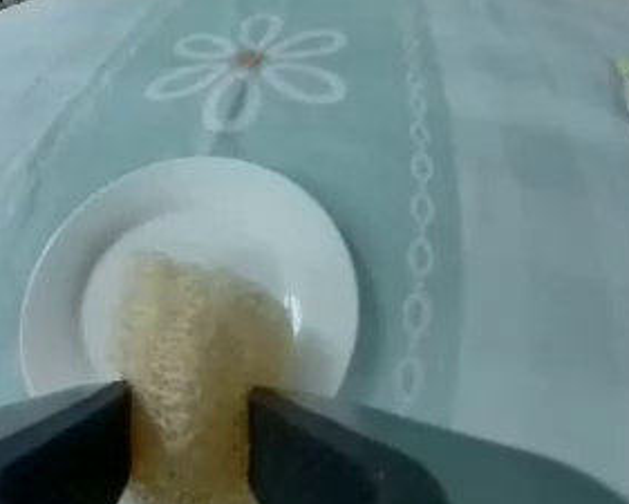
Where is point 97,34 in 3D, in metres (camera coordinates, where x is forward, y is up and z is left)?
(0.262, 0.234, 0.214)

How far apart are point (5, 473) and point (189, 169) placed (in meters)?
0.152

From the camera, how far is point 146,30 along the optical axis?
0.260 m

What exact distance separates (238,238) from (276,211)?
0.022m

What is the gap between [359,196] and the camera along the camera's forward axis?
176mm

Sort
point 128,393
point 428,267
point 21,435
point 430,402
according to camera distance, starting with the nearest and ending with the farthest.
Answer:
point 21,435 → point 128,393 → point 430,402 → point 428,267

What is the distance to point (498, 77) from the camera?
232 millimetres

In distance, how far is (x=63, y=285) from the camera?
0.131 m

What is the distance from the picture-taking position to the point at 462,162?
0.190m

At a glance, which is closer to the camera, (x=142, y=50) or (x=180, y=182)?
(x=180, y=182)

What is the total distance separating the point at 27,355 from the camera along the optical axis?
0.112 m

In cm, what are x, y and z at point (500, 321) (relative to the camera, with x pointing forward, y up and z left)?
(15.0, -3.0, -8.2)

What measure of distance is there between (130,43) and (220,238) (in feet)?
0.796

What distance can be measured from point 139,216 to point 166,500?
0.129 m

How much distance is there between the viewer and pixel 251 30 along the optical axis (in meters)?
0.252

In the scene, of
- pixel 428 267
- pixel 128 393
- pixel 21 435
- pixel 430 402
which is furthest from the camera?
pixel 428 267

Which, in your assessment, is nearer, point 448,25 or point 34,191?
point 34,191

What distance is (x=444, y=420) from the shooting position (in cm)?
13.1

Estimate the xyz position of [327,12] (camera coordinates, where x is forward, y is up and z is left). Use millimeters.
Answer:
(268, 210, -24)

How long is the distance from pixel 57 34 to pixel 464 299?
466 mm

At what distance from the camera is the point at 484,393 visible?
0.136m

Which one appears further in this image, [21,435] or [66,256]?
[66,256]
